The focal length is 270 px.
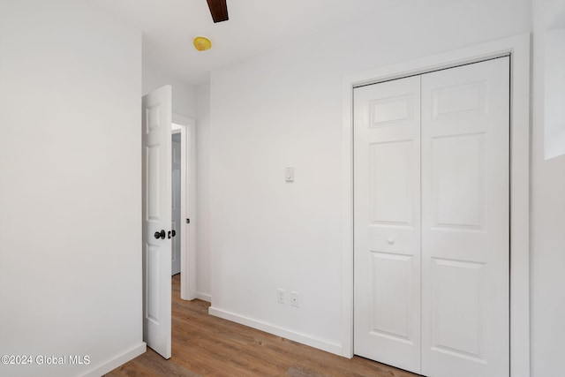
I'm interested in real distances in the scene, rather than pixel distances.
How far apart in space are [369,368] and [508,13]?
2336 millimetres

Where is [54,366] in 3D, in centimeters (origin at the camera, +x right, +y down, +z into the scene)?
(-134, 104, 158)

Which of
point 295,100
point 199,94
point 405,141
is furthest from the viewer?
point 199,94

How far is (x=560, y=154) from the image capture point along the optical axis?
124 cm

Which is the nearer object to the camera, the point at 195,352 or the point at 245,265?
the point at 195,352

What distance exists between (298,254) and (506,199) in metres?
1.42

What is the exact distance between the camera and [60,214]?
1.63 meters

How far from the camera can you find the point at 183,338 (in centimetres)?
225

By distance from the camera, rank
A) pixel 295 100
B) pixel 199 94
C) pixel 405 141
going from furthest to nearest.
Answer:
pixel 199 94 > pixel 295 100 > pixel 405 141

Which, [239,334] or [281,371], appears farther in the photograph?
[239,334]

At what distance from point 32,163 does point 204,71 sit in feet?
5.76

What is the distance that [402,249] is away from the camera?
1.84 metres

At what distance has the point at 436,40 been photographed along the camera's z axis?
66.8 inches

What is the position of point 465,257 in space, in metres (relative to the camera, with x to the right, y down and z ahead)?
(1.12, 0.42, 1.65)

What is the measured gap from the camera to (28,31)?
151 centimetres

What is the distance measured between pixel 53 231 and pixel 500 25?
9.38ft

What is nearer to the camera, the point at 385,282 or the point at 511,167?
the point at 511,167

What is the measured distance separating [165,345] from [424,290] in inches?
73.0

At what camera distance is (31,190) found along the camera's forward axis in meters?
1.52

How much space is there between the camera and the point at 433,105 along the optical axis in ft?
5.69

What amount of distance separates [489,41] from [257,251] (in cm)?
219

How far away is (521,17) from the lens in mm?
1479

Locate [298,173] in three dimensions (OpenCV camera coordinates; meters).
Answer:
(0.13, -0.12, 2.22)
